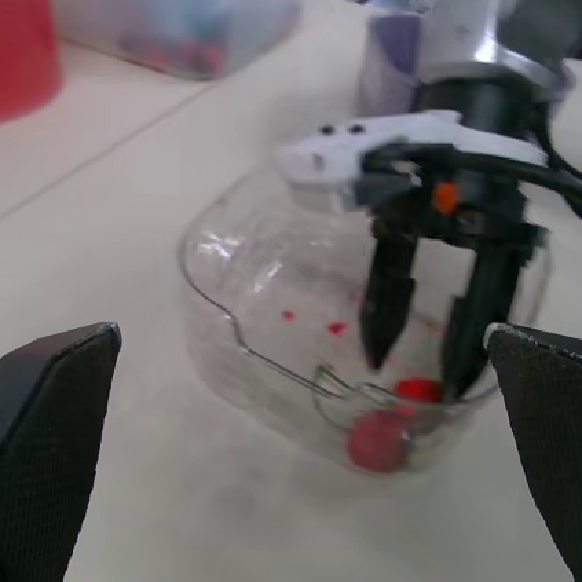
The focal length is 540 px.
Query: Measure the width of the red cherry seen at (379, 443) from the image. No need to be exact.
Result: 25 mm
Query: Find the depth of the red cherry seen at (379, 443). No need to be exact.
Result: 237 mm
